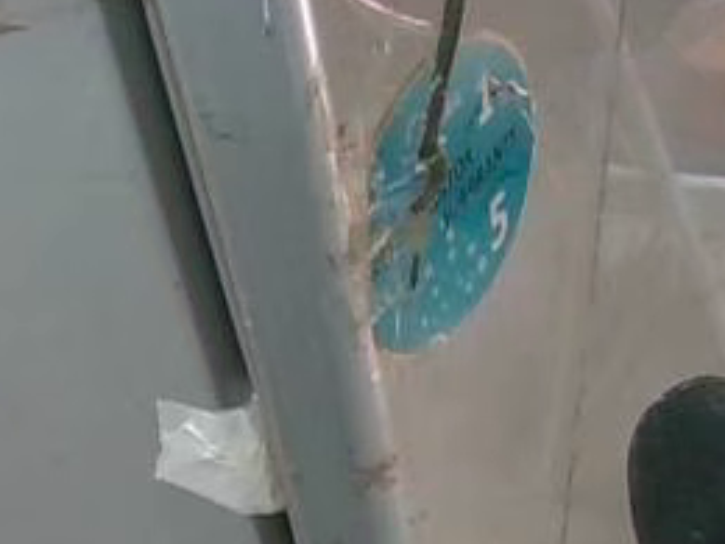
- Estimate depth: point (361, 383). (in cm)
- roughly 27.1 cm
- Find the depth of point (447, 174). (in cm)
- roughly 27.9 cm
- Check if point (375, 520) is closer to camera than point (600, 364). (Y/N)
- Y
